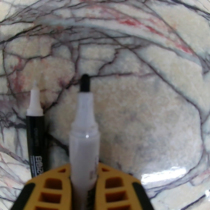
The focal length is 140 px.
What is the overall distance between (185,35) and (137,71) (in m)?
0.060

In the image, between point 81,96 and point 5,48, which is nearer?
point 81,96

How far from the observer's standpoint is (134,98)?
0.095 m

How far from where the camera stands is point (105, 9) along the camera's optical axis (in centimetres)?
9.3

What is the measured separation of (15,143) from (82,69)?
0.091 m

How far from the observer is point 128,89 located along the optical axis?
0.311ft

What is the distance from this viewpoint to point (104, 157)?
98 millimetres

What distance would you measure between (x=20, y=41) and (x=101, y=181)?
133 millimetres

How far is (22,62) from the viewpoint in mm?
100

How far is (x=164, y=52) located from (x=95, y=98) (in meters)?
0.064

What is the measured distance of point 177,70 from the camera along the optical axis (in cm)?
9.1

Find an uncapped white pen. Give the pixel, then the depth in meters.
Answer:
(84, 131), 0.058 meters

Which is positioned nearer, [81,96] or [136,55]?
[81,96]

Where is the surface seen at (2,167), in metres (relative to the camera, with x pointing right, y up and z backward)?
(-0.112, -0.074, -0.107)

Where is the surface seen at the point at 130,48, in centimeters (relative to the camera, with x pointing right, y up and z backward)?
(2.0, 4.1, -9.3)

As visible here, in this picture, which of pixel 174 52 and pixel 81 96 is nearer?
pixel 81 96

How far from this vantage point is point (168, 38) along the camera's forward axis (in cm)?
9.1

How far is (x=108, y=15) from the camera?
0.307 feet
